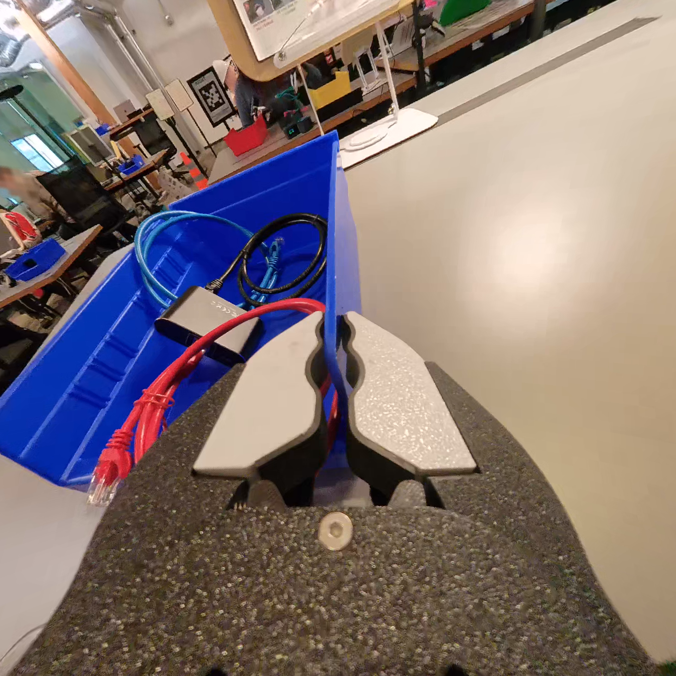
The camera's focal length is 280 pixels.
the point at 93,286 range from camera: 0.574 meters
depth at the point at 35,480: 0.270 meters
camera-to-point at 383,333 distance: 0.110 meters
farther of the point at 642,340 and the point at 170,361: The point at 170,361
